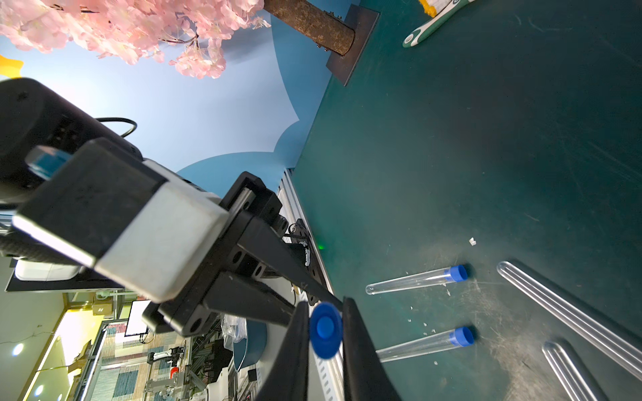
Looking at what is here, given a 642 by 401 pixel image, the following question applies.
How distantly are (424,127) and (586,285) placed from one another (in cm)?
21.9

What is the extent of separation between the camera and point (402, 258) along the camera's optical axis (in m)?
0.321

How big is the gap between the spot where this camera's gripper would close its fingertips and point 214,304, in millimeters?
66

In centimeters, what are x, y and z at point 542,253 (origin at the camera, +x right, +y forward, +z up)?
(19.6, 20.0, -5.5)

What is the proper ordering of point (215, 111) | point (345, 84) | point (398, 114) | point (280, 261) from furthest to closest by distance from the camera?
point (215, 111) → point (345, 84) → point (398, 114) → point (280, 261)

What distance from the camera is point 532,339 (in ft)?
0.647

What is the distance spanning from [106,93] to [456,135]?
0.691 meters

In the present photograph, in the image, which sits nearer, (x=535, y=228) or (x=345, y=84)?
(x=535, y=228)

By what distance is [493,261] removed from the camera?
0.750ft

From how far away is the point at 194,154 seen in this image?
2.084 feet

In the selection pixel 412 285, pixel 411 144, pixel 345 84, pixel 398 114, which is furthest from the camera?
pixel 345 84

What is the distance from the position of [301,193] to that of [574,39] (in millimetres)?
536

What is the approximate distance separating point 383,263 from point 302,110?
45.6cm

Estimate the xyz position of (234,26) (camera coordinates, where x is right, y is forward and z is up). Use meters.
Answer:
(-0.157, 0.407, 0.272)

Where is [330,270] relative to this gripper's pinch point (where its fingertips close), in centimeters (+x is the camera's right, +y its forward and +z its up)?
(1.9, 37.1, -10.9)

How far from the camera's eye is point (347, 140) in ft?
1.572

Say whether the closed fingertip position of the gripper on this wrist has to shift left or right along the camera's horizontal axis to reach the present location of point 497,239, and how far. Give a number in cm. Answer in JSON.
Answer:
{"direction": "right", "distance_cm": 17.9}

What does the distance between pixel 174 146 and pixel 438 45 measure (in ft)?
2.100

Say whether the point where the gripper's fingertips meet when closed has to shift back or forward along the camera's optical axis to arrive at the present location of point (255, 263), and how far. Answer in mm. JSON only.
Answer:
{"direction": "forward", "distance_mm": 49}

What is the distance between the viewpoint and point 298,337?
0.215 ft

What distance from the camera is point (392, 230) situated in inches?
13.54

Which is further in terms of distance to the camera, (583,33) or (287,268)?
(583,33)

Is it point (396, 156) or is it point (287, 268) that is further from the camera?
point (396, 156)

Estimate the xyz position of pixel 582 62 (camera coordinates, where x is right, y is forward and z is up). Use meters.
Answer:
(0.227, 0.195, 0.100)

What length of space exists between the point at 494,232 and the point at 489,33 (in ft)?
0.710

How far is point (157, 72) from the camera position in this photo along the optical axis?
496mm

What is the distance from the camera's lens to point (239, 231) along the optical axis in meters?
0.133
